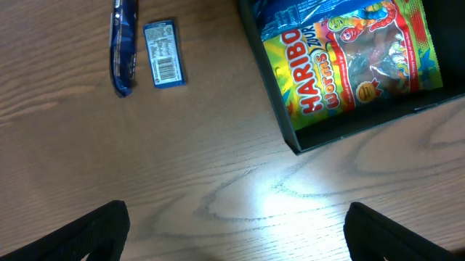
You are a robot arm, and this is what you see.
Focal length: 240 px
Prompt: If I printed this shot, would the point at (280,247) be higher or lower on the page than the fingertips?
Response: Lower.

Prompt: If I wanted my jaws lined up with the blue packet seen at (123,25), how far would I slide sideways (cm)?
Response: Left by 13.4 cm.

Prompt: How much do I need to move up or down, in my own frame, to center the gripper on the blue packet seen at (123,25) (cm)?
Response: Up by 6.2 cm.

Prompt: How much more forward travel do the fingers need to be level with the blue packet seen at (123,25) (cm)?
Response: Around 24.0 cm.

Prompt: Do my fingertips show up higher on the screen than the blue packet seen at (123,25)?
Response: No.

